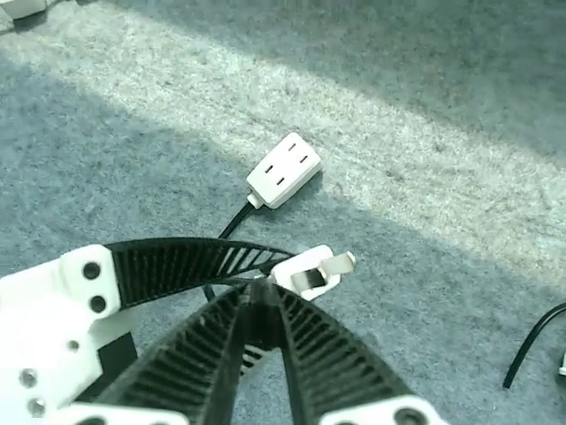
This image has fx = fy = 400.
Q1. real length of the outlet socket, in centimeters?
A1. 5.7 centimeters

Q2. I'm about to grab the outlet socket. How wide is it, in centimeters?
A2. 3.2 centimeters

